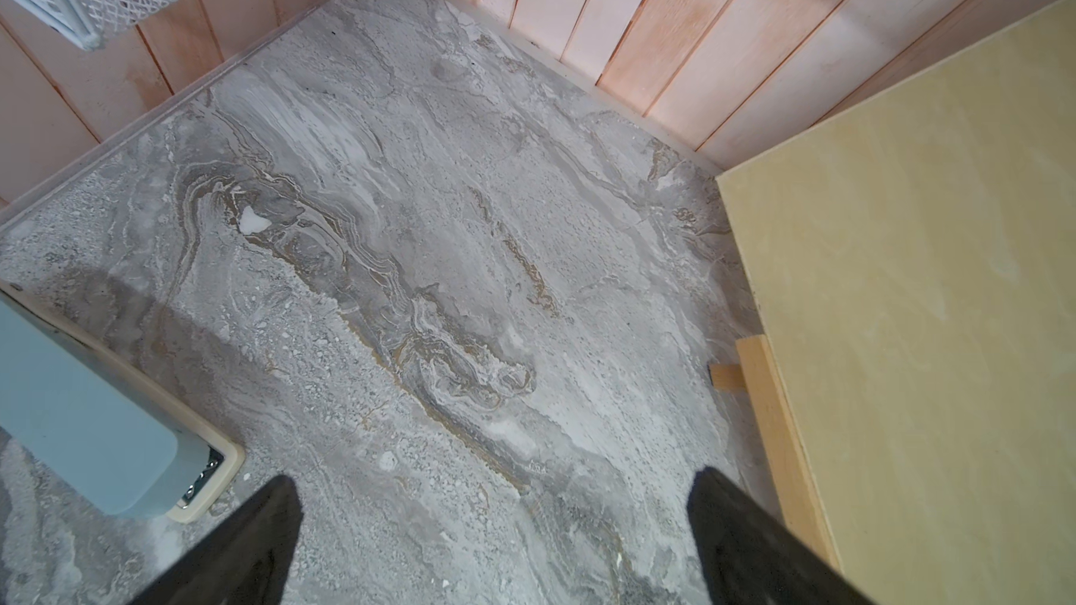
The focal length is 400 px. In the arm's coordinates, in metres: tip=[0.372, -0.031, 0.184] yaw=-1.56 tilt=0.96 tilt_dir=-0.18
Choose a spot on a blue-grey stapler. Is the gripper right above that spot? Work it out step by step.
Blue-grey stapler: at (58, 390)
Going straight down, the gripper lands at: (422, 480)
Offset right in the image ≈ -0.164 m
Offset up in the image ≈ 0.034 m
Image right, in the arm's axes = (cos(yaw), sin(yaw)) = (cos(-1.56), sin(-1.56)) = (0.011, -1.000)
Image up, in the arm's axes = (-sin(yaw), cos(yaw)) = (1.000, 0.011)
Move = offset right × image right + offset up × image up = -0.164 × (0.011, -1.000) + 0.034 × (1.000, 0.011) = (0.032, 0.164) m
New position = tip + move = (0.372, -0.031) + (0.032, 0.164) = (0.404, 0.133) m
Distance to move = √(0.032² + 0.164²) = 0.167 m
Lined up (within 0.02 m)? 0.167 ≥ 0.02, so no
